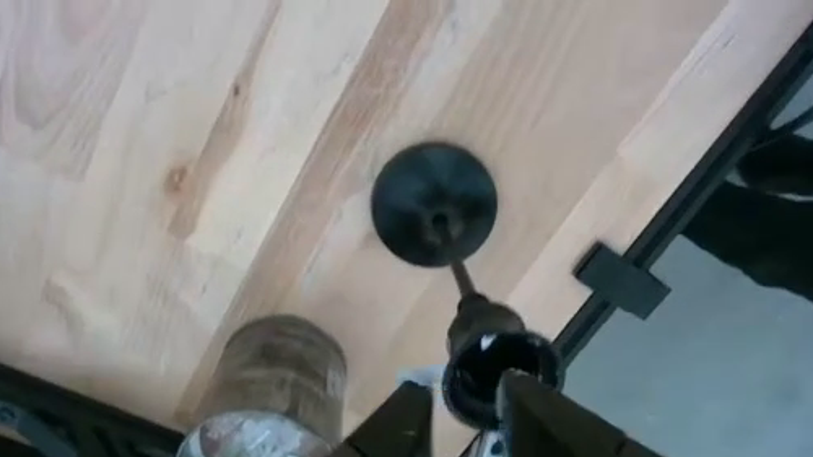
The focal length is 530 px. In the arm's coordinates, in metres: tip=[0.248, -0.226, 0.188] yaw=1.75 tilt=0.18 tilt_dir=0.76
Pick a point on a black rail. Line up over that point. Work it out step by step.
Black rail: at (701, 179)
Going straight down, the gripper lands at: (397, 164)
Offset right in the picture: about 0.168 m
Offset up in the picture: about -0.012 m
Picture right, in the arm's axes = (cos(yaw), sin(yaw)) = (cos(1.75), sin(1.75)) = (-0.178, 0.984)
Picture up, in the arm's axes = (-sin(yaw), cos(yaw)) = (-0.984, -0.178)
Move = offset right * picture right + offset up * picture up = 0.168 * (-0.178, 0.984) + (-0.012) * (-0.984, -0.178) = (-0.018, 0.167) m
New position = tip + move = (0.248, -0.226) + (-0.018, 0.167) = (0.230, -0.059) m
Length of the move = sqrt((-0.018)^2 + 0.167^2) = 0.168 m
Lined up to begin with (within 0.02 m)? 0.168 >= 0.02, so no
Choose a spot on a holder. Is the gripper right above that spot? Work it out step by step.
Holder: at (434, 199)
Going straight down, the gripper lands at: (397, 164)
Offset right in the picture: about 0.019 m
Offset up in the picture: about -0.018 m
Picture right, in the arm's axes = (cos(yaw), sin(yaw)) = (cos(1.75), sin(1.75)) = (-0.178, 0.984)
Picture up, in the arm's axes = (-sin(yaw), cos(yaw)) = (-0.984, -0.178)
Move = offset right * picture right + offset up * picture up = 0.019 * (-0.178, 0.984) + (-0.018) * (-0.984, -0.178) = (0.014, 0.022) m
New position = tip + move = (0.248, -0.226) + (0.014, 0.022) = (0.262, -0.204) m
Length of the move = sqrt(0.014^2 + 0.022^2) = 0.026 m
Lined up (within 0.02 m)? 0.026 >= 0.02, so no
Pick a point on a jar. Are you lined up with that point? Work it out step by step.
Jar: at (275, 383)
Going straight down, the gripper lands at: (397, 164)
Offset right in the picture: about -0.066 m
Offset up in the picture: about -0.090 m
Picture right, in the arm's axes = (cos(yaw), sin(yaw)) = (cos(1.75), sin(1.75)) = (-0.178, 0.984)
Picture up, in the arm's axes = (-sin(yaw), cos(yaw)) = (-0.984, -0.178)
Move = offset right * picture right + offset up * picture up = -0.066 * (-0.178, 0.984) + (-0.090) * (-0.984, -0.178) = (0.100, -0.049) m
New position = tip + move = (0.248, -0.226) + (0.100, -0.049) = (0.348, -0.275) m
Length of the move = sqrt(0.100^2 + (-0.049)^2) = 0.111 m
Lined up (within 0.02 m)? 0.111 >= 0.02, so no
